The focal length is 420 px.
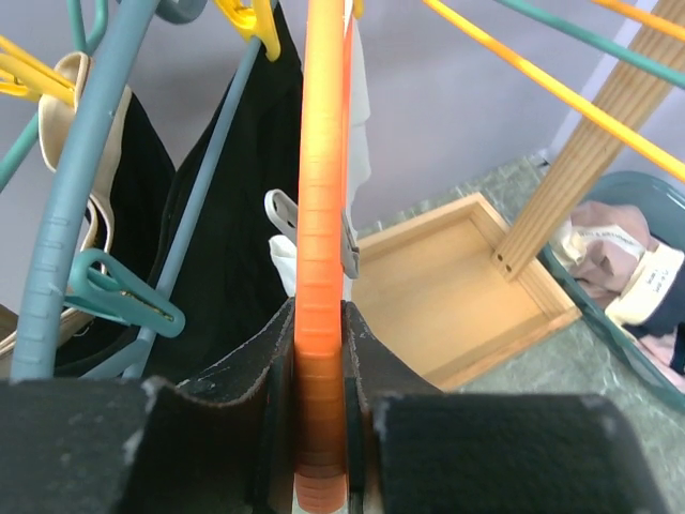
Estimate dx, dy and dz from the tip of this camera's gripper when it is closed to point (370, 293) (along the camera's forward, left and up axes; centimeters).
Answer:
(46.2, -4.9, -3.2)

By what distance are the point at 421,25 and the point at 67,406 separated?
48.0cm

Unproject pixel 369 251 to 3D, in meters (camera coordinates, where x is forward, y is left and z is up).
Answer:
(0.616, -0.042, 0.013)

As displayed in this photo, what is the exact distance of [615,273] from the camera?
22.28 inches

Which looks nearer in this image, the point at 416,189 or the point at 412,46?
the point at 412,46

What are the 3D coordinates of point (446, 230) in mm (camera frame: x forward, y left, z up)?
(674, -170, 47)

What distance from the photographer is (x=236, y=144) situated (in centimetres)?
23.2

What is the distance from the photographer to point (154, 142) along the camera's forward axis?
0.28 metres

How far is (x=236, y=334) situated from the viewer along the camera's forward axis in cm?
22.7

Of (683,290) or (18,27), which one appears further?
(683,290)

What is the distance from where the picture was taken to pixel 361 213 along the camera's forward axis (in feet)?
2.13

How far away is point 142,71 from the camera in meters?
0.33

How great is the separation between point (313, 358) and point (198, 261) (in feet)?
0.38

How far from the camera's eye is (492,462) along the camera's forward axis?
0.101ft

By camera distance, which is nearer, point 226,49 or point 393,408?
point 393,408

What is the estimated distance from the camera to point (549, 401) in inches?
1.34

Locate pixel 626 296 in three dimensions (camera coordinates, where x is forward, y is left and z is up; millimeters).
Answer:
(549, -378, -48)

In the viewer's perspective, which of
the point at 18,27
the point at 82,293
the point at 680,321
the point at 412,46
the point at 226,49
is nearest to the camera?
the point at 82,293

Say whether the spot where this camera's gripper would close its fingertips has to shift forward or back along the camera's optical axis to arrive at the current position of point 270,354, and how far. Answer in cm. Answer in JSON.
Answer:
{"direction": "back", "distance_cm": 5.5}

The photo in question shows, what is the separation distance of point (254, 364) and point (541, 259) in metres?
0.60

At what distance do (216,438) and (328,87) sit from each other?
3.58 inches

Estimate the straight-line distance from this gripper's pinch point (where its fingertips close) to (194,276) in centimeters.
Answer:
7.8

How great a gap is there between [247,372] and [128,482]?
5.1 cm

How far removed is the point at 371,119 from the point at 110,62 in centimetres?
41.1

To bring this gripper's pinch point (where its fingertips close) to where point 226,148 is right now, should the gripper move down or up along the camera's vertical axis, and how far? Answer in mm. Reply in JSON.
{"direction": "up", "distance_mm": 77}

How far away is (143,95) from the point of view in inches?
13.50

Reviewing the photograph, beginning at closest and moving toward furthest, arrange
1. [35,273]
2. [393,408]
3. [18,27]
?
1. [393,408]
2. [35,273]
3. [18,27]
